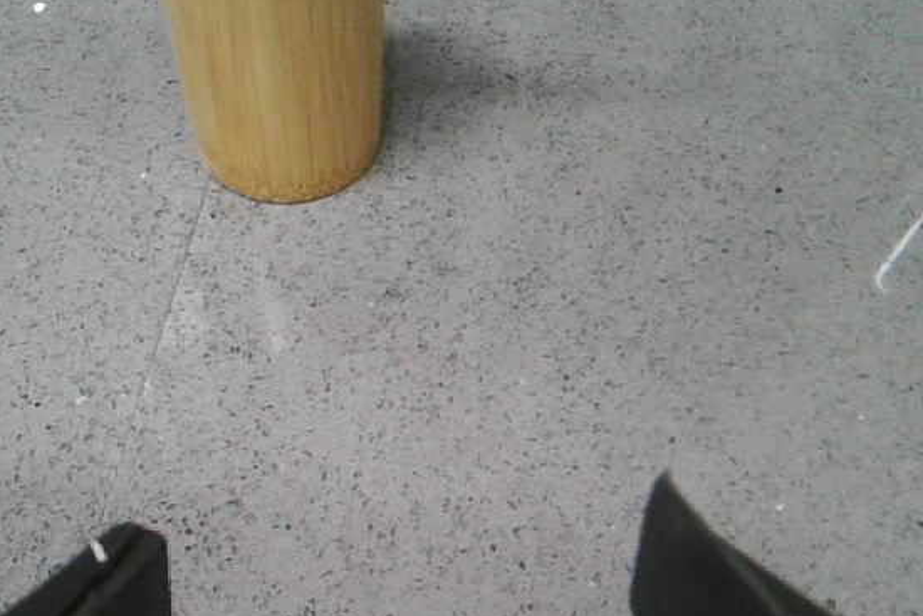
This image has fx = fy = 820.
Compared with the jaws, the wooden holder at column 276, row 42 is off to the left.
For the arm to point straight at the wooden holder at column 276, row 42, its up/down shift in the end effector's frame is 7.0 cm up.
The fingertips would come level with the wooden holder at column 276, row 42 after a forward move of 19.4 cm.
